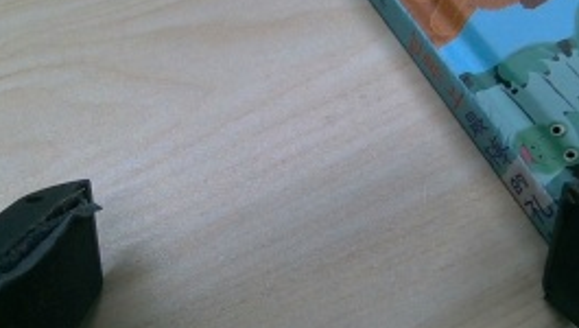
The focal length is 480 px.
<question>From the spot at x=457, y=18, how far is the spot at x=226, y=60? Give it in cm. No need to be exact. Digits only.</question>
<answer>6</answer>
<question>What's the straight distance from the spot at x=396, y=256 over to the spot at x=258, y=228? Give it in cm. No need to be exact. Digits only.</question>
<answer>3</answer>
<question>Range to the spot at x=258, y=228? Give it in cm. No need to be exact. Digits only.</question>
<answer>10</answer>
<question>How much farther from the viewer is the spot at x=457, y=18 than the spot at x=276, y=211? Give it in cm. No need to be exact. Digits only.</question>
<answer>2</answer>
